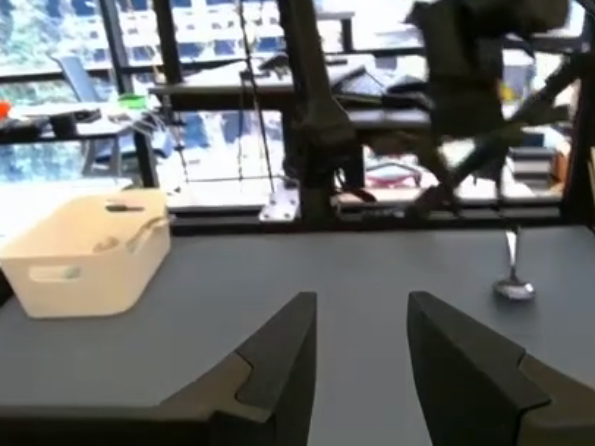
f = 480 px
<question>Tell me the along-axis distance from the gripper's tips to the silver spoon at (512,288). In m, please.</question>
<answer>0.352 metres.</answer>
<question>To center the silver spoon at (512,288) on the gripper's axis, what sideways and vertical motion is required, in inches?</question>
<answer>Right 7.7 inches and down 6.9 inches.</answer>
